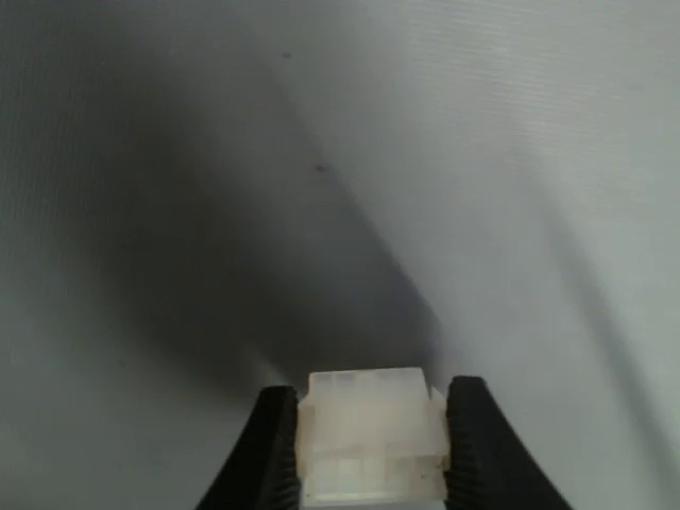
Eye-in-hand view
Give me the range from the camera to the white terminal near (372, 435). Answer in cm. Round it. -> Approx. 11 centimetres
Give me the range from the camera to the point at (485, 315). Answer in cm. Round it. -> Approx. 13 centimetres
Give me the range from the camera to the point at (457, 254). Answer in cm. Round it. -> Approx. 13 centimetres
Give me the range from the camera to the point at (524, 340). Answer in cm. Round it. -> Approx. 14 centimetres
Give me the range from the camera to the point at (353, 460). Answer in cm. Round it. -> Approx. 11 centimetres
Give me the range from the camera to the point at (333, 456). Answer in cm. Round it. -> Approx. 11 centimetres
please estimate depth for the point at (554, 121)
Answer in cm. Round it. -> Approx. 12 centimetres
